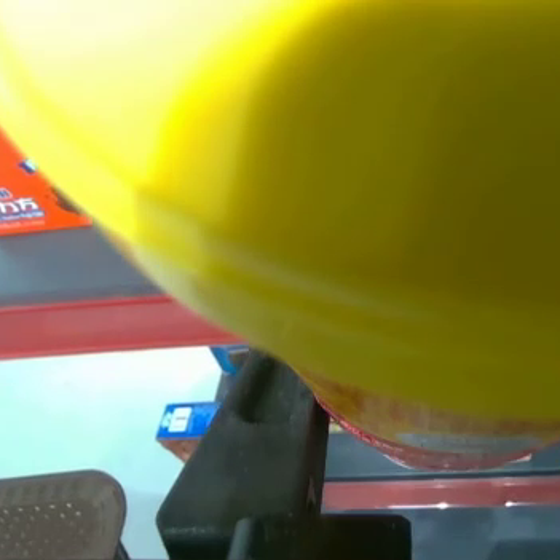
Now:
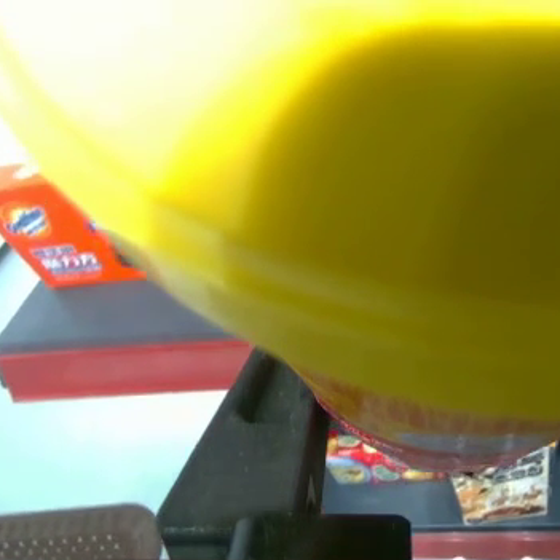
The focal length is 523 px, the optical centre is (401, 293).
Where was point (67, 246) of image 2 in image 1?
[1, 190]
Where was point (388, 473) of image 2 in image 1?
hidden
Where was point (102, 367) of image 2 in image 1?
[50, 325]
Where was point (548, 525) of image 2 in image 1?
[531, 470]
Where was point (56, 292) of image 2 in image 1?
out of view
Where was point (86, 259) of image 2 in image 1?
[25, 204]
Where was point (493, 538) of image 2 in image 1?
[477, 484]
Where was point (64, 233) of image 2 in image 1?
out of view
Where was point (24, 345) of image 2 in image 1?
out of view
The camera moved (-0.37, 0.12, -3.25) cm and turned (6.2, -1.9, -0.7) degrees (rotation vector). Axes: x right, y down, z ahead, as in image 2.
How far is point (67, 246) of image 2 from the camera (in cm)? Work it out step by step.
Match in image 1: (1, 190)
Lens distortion: too large to triangulate
Depth ≈ 41.0 cm
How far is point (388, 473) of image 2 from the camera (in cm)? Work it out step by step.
Match in image 1: hidden, so can't triangulate
Depth ≈ 67.1 cm
